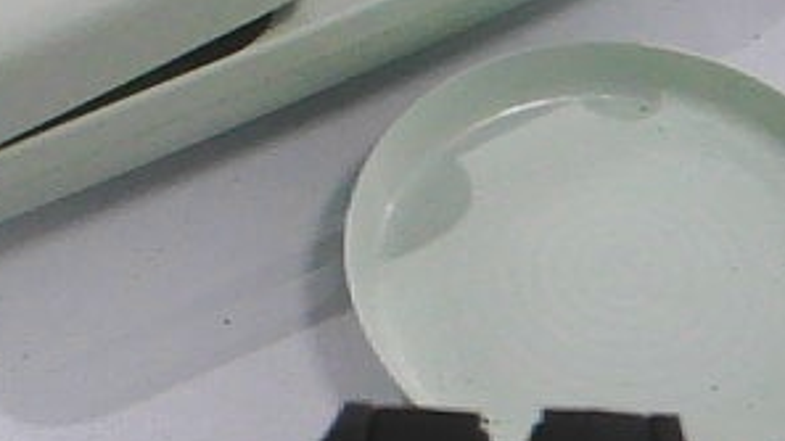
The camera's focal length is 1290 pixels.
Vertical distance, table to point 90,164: 1.6in
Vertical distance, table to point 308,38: 2.2in
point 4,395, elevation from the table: 0.0in
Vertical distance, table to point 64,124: 2.4in
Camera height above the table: 14.2in
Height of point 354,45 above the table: 1.8in
